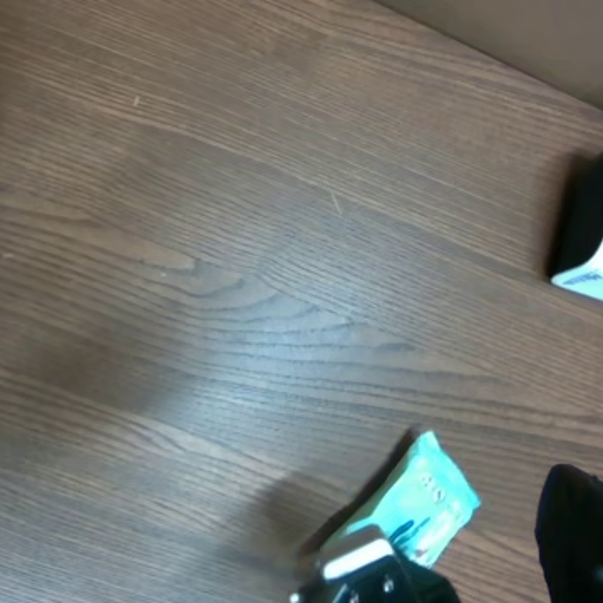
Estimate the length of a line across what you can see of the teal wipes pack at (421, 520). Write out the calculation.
Actual size ≈ 6.4 cm
Opposite edges: (382, 486), (448, 543)
Size in the image = √((448 − 382)² + (543 − 486)²) = 87 px
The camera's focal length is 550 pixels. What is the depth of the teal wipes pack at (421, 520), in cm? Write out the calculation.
Distance = focal length × actual size ÷ size in the image = 550 × 6.4 ÷ 87 = 40.5 cm
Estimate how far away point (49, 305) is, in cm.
39.6
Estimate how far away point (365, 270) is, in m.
0.43
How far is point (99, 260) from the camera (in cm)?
40.3
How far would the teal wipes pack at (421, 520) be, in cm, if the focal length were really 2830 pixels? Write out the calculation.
Distance = focal length × actual size ÷ size in the image = 2830 × 6.4 ÷ 87 = 208.2 cm
